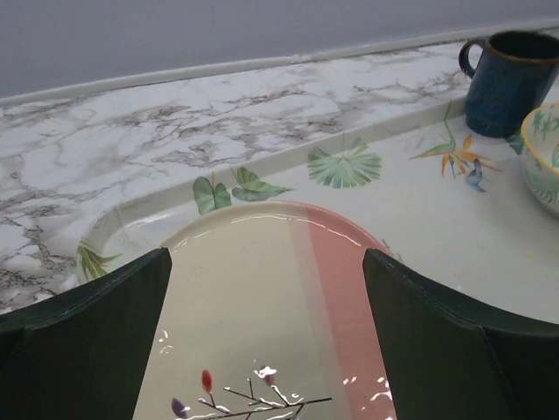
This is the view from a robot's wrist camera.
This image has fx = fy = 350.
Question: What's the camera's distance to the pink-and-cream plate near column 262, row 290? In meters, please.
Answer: about 0.236 m

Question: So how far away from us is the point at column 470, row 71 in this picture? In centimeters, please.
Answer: about 34.7 cm

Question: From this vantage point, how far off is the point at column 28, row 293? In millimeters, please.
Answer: about 268 mm

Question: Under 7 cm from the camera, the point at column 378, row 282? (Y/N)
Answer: N

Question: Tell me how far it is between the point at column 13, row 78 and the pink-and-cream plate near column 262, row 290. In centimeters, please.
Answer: about 50.8 cm

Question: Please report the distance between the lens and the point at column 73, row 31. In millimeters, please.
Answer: about 456 mm

